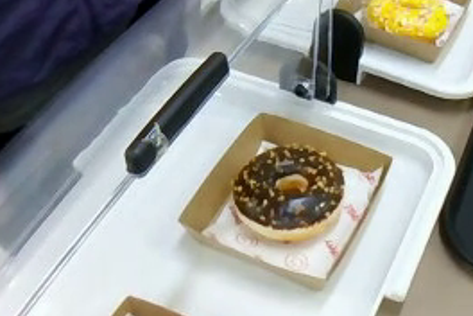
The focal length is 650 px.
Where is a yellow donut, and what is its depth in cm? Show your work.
Pixel: (411, 13)
Opposite edges: (367, 3), (448, 18)
Span in the image = sqrt((448 - 367)^2 + (18 - 3)^2) = 82 px
True span ≈ 9.2 cm
Distance from the camera = focal length * true span / span in the image = 650 * 9.2 / 82 = 72.9 cm
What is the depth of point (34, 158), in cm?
34.2
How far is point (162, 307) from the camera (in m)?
0.450
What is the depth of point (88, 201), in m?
0.321
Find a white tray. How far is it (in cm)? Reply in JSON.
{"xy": [140, 255], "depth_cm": 51.3}
